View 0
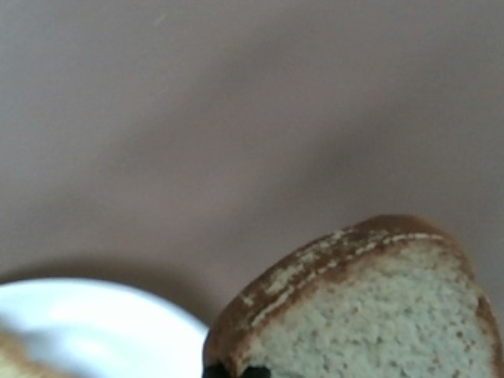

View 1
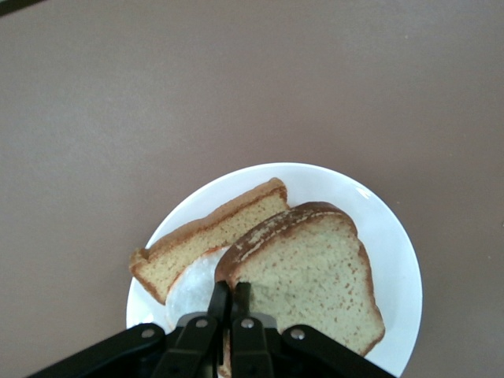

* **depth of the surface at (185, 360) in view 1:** 90 mm
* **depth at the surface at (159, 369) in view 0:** 329 mm
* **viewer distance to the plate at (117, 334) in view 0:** 316 mm
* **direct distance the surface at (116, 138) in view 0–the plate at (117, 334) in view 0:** 107 mm
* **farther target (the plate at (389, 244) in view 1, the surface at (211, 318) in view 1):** the plate at (389, 244) in view 1
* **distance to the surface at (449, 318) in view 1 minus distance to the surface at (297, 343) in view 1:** 180 mm
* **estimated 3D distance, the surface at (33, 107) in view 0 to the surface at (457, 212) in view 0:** 263 mm
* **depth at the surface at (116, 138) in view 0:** 313 mm
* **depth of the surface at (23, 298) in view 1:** 233 mm
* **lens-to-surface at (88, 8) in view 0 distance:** 296 mm
